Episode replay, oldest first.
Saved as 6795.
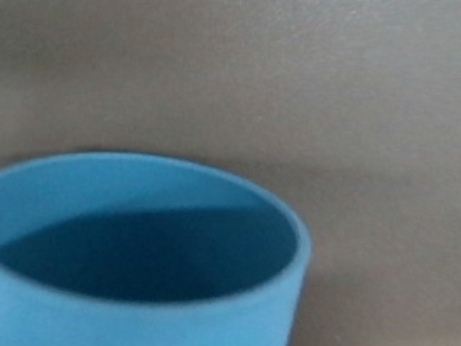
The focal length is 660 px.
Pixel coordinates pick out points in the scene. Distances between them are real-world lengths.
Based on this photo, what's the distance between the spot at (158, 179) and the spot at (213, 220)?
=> About 1.8cm
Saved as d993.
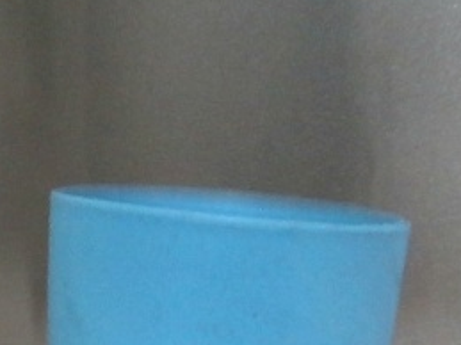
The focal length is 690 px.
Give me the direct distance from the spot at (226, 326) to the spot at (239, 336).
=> About 0.3cm
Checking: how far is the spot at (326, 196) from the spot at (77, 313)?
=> About 7.5cm
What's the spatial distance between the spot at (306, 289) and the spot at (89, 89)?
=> About 9.4cm
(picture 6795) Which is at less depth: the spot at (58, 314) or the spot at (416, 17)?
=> The spot at (58, 314)
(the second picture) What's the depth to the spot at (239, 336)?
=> About 12.4cm
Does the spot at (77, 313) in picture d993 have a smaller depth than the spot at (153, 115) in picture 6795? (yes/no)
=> Yes
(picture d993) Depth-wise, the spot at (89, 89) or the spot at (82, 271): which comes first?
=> The spot at (82, 271)
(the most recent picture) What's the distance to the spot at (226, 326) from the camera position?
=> About 12.3cm
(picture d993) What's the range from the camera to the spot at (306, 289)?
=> About 12.7cm
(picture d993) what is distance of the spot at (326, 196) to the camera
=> About 18.1cm
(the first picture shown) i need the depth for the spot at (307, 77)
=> About 17.1cm
